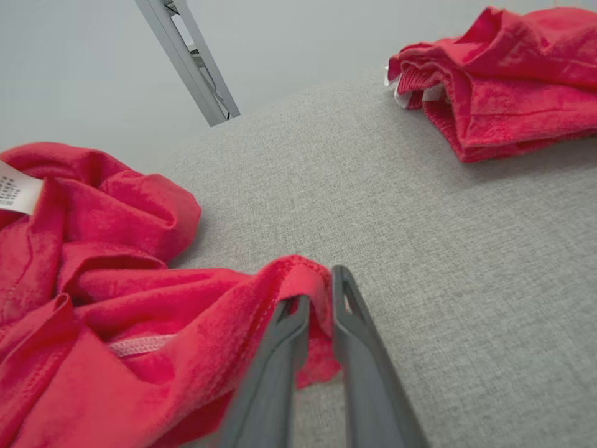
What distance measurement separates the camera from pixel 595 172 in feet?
0.445

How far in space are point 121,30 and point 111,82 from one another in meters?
0.090

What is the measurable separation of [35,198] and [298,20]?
1.798ft

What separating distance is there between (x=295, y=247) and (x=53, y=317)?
0.105 metres

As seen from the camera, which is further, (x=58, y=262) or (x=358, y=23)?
(x=358, y=23)

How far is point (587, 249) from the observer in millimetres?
111

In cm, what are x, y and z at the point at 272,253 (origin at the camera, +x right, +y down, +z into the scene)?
(-1.4, 1.6, 16.2)

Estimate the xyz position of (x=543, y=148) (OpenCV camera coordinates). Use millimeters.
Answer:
(130, -40, 157)

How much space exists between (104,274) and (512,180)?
0.650ft

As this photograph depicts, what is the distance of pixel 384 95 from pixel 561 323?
0.712 feet

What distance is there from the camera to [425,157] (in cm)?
18.1

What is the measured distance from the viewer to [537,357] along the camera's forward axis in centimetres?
9.1

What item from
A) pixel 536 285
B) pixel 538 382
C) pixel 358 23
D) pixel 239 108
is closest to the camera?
pixel 538 382

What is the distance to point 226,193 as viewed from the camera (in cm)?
22.2

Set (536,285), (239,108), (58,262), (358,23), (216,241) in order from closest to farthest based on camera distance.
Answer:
(536,285)
(58,262)
(216,241)
(358,23)
(239,108)

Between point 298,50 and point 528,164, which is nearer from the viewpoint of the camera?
point 528,164

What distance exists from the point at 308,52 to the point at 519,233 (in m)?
0.576

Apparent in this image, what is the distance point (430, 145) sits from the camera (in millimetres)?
188

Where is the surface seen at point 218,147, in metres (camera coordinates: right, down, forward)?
(-0.074, -0.070, 0.294)

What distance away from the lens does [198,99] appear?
62.0 centimetres

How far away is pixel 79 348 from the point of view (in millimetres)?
119

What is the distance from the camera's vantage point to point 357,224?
158mm

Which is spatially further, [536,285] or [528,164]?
[528,164]
